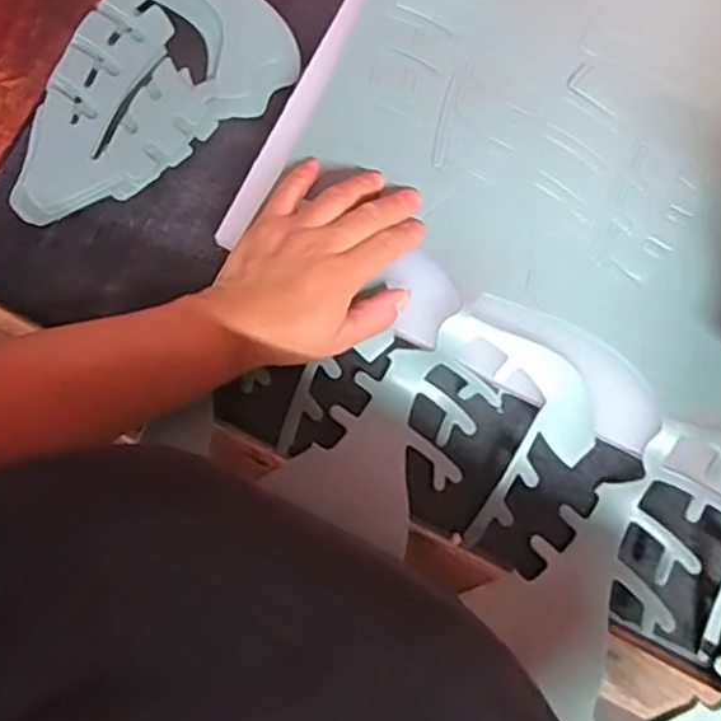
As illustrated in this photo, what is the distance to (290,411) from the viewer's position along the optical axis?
47.4 cm

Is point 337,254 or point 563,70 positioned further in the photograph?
point 563,70

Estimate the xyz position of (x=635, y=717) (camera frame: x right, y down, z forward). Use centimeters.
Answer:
(14.8, 18.6, 47.2)

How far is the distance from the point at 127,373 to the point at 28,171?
0.172 metres

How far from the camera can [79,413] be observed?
389 millimetres

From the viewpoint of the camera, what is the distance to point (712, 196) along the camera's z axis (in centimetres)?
47.0

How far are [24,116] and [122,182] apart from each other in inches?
3.57

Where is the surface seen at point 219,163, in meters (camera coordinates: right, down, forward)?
(-0.095, -0.133, 0.484)

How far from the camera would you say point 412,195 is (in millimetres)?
453

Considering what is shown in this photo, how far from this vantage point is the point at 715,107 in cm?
47.0

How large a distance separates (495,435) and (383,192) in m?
0.165

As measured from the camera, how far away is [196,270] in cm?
48.7

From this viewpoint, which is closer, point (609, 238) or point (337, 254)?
point (337, 254)

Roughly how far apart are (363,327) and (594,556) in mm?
190

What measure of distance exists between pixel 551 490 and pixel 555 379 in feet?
0.231

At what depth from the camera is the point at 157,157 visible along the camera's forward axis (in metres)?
0.471

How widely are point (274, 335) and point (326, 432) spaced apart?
0.076 m

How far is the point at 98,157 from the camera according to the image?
468mm

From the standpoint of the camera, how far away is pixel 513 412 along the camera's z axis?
0.488 metres

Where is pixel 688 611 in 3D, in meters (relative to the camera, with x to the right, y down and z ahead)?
(0.189, 0.137, 0.490)
